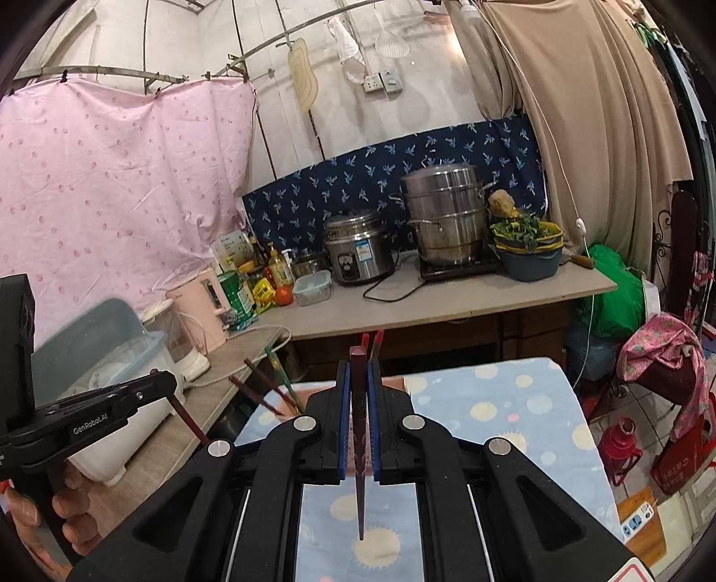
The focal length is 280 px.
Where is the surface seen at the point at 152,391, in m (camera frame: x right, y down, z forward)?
(-0.152, 0.066, 0.154)

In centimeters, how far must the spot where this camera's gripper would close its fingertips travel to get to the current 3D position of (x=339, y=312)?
77.8

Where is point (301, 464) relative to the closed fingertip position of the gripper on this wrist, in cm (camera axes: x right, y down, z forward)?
(-1.7, 0.9, -6.3)

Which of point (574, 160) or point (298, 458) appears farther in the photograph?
point (574, 160)

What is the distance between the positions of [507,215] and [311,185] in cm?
86.7

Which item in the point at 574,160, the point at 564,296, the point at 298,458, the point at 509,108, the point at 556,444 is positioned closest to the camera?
the point at 298,458

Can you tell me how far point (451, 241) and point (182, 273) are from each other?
0.989m

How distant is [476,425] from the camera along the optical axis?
15.81 inches

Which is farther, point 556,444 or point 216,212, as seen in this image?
point 216,212

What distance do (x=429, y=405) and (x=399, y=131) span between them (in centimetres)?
118.7

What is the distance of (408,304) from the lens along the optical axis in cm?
82.8

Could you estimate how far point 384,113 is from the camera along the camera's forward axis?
1.095 meters

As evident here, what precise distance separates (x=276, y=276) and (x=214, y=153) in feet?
2.179

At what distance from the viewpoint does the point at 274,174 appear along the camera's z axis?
131.6cm

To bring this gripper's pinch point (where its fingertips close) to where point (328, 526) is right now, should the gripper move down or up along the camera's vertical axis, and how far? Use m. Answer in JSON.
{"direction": "down", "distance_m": 0.290}

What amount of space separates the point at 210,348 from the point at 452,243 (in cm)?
85.6

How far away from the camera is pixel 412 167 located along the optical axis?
108.8 cm

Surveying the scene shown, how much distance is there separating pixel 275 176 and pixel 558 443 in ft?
5.052

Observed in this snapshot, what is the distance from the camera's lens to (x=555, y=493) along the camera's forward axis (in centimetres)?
4.3

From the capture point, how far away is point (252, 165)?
130.6 cm

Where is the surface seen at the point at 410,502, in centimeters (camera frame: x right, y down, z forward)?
(7.2, 28.5, 31.2)

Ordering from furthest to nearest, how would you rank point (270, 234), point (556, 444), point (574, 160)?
point (270, 234) > point (574, 160) > point (556, 444)

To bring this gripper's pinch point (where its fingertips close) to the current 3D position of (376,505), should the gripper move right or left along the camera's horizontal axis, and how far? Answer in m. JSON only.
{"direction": "right", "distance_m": 0.023}

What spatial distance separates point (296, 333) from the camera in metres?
0.847

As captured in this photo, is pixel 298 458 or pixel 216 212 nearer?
pixel 298 458

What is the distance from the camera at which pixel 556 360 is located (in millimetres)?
854

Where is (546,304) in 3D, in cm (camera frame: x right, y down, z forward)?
(59.8, 1.2, 74.7)
